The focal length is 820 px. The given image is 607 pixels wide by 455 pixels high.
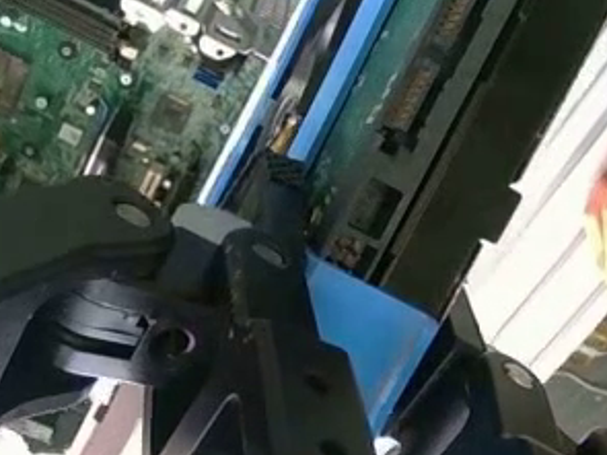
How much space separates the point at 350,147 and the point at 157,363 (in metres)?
0.049

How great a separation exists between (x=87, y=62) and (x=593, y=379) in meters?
1.458

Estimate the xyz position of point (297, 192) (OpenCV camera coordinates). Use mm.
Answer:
(-1, -6, 147)

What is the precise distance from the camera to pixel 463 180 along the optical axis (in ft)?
0.417

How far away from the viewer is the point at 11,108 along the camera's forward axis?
512mm

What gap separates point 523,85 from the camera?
12.6cm

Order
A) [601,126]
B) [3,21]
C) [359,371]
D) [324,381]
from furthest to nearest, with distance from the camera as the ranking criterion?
[601,126] → [3,21] → [359,371] → [324,381]

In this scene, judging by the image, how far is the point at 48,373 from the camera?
10.4 centimetres

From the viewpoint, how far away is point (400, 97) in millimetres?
127

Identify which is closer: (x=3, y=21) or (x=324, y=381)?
(x=324, y=381)

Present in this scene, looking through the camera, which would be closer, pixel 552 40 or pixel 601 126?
pixel 552 40

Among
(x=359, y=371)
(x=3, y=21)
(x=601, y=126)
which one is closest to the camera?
(x=359, y=371)

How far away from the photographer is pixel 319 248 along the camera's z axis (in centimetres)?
13.0

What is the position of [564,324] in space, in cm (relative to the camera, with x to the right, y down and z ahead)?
(19.4, 7.2, 60.4)

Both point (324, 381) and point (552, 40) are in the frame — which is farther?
point (552, 40)

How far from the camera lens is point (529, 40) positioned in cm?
12.5

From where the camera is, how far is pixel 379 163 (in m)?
0.127

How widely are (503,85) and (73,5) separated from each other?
0.396m

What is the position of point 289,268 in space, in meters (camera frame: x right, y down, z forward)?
(-0.002, 0.006, 0.118)

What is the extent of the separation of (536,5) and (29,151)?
45.6cm

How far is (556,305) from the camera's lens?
1.956ft

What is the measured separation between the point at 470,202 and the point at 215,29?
0.240 metres

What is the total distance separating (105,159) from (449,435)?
0.370m
